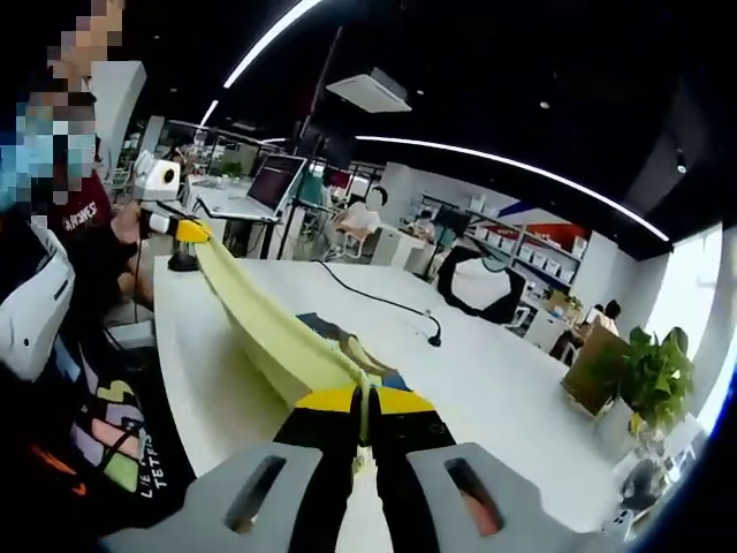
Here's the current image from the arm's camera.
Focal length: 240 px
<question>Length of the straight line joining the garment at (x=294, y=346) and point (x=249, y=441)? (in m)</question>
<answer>0.183</answer>
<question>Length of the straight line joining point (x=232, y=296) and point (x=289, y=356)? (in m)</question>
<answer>0.091</answer>
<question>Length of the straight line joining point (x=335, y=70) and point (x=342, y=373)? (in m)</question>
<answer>3.860</answer>
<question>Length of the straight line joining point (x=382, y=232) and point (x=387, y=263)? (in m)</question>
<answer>0.518</answer>
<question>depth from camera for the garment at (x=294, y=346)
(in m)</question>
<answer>0.145</answer>
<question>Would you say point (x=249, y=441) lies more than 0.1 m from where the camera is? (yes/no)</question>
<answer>yes</answer>
